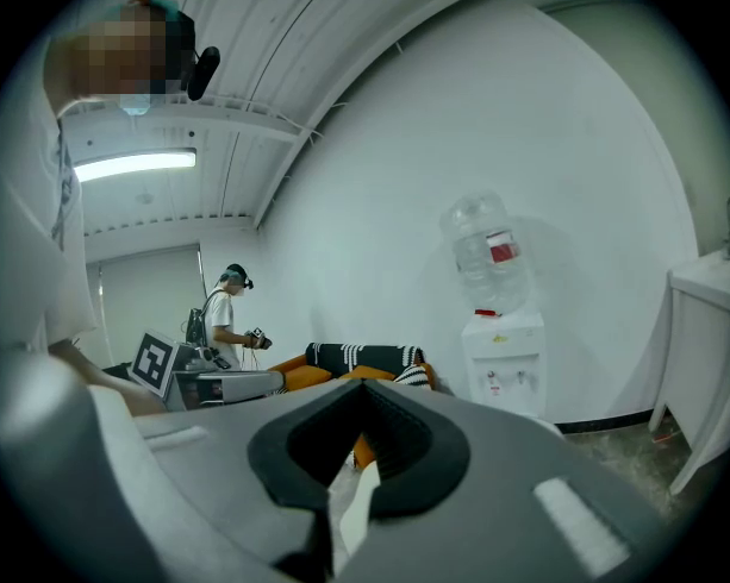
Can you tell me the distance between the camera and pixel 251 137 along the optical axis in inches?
50.98

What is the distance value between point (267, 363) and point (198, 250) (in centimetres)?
215.3

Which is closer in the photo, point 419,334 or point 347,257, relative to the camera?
point 419,334

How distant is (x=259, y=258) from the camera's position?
277.3 centimetres

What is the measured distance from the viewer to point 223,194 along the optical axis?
75.01 inches

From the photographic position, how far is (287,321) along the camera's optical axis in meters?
2.588

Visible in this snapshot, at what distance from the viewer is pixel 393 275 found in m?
1.181

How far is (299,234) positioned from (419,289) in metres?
1.525

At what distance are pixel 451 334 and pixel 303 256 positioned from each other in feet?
5.523

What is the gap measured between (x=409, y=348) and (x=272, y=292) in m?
2.517

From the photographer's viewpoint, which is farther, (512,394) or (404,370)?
(404,370)

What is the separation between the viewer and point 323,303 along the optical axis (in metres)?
1.807

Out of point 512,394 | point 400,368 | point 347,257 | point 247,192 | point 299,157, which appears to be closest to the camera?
point 512,394

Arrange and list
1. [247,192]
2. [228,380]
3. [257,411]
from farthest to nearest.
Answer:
1. [247,192]
2. [228,380]
3. [257,411]

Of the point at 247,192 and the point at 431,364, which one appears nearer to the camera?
the point at 431,364

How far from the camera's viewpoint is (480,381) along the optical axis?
0.605 metres

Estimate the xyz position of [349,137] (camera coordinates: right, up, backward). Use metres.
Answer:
(-0.122, 1.257, -1.193)

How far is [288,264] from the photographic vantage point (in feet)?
7.327

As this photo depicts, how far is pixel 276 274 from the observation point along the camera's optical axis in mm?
2583

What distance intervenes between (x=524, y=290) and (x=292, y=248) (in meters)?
2.228

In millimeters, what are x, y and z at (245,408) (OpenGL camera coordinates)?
(-50, -50, -60)

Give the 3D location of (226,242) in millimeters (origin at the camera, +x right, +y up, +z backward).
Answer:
(-2251, 806, -2445)

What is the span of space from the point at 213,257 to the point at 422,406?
331.3cm
